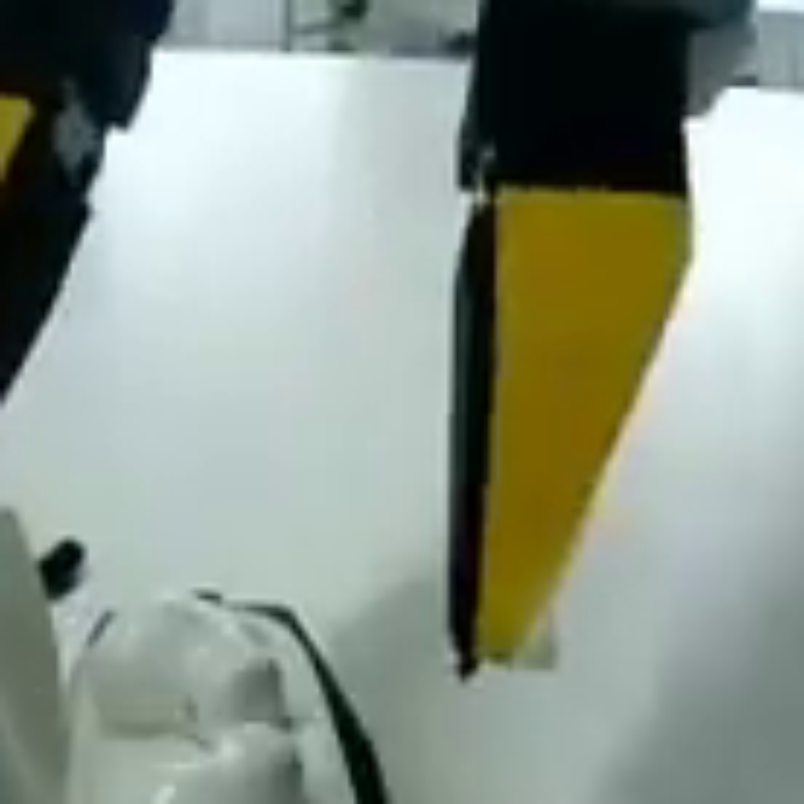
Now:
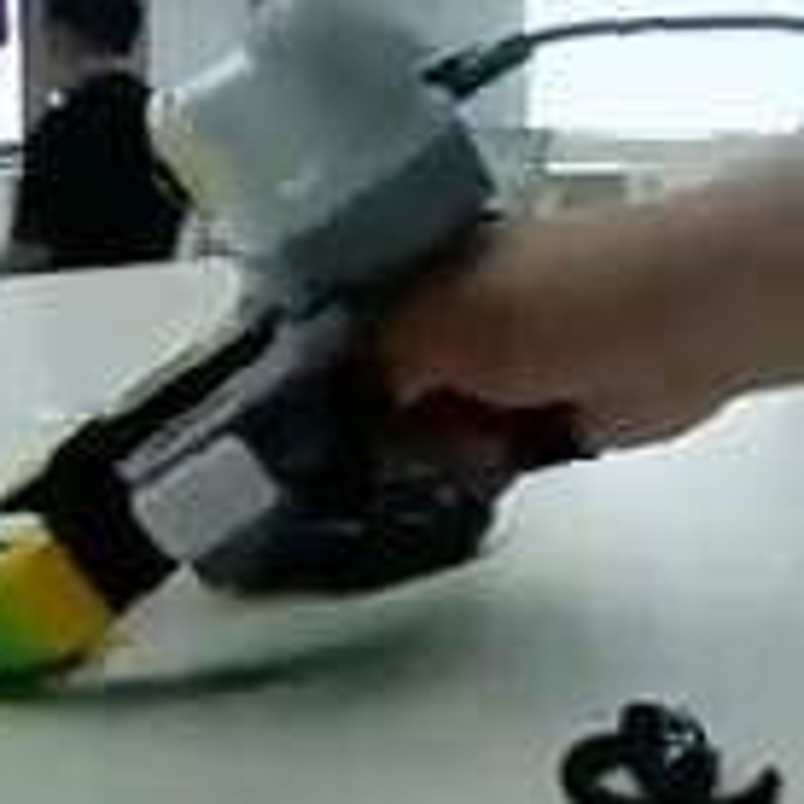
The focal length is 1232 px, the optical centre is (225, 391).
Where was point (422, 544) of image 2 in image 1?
out of view
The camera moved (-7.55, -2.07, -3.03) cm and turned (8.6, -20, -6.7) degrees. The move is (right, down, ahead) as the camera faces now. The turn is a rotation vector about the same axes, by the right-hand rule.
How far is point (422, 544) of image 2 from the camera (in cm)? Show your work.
In image 1: out of view, so can't triangulate
Estimated depth ≈ 38.3 cm
